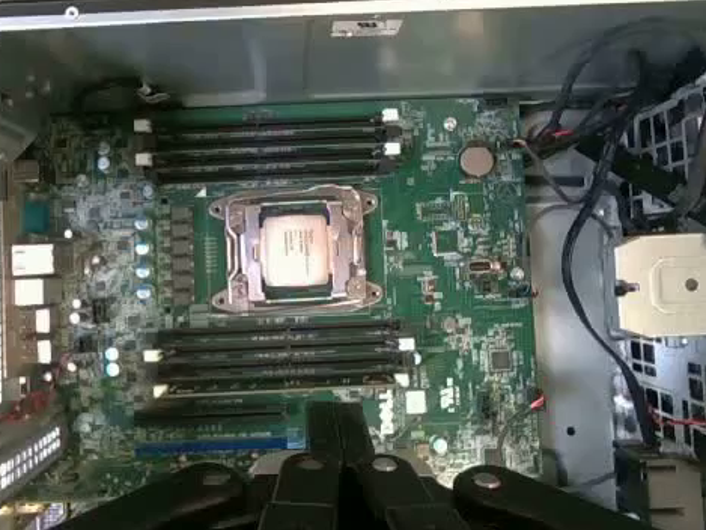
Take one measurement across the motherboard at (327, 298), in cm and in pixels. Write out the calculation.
Physical size ≈ 28.8 cm
Endpoints: (56, 309), (532, 290)
Size in the image = √((532 - 56)² + (309 - 290)²) = 476 px
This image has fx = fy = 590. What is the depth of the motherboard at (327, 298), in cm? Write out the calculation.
Depth = focal length · physical size / size in the image = 590 · 28.8 / 476 = 35.7 cm
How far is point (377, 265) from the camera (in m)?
0.359
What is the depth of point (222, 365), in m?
0.354
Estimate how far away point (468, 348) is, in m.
0.356
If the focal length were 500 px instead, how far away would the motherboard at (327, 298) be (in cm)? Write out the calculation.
Depth = focal length · physical size / size in the image = 500 · 28.8 / 476 = 30.3 cm
